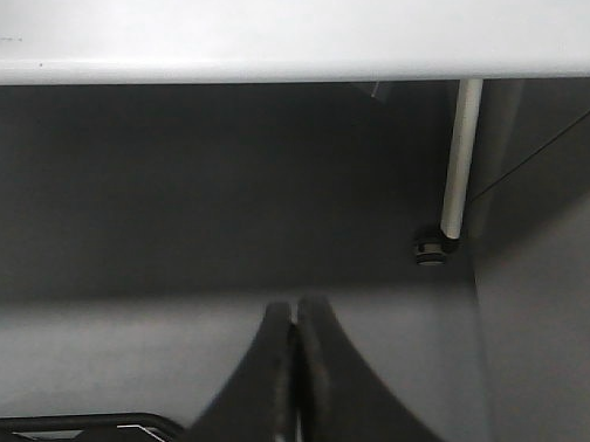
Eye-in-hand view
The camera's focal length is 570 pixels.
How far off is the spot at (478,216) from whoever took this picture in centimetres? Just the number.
101.3
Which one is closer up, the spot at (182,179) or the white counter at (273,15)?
white counter at (273,15)
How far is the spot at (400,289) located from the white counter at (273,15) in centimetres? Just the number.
80.3
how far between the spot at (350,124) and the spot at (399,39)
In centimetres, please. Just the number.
75.6
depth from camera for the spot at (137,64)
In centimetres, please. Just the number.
39.0
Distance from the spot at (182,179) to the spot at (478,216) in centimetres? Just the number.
55.2
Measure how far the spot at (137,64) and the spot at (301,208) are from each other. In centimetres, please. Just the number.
75.5
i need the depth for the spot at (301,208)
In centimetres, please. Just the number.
113.0
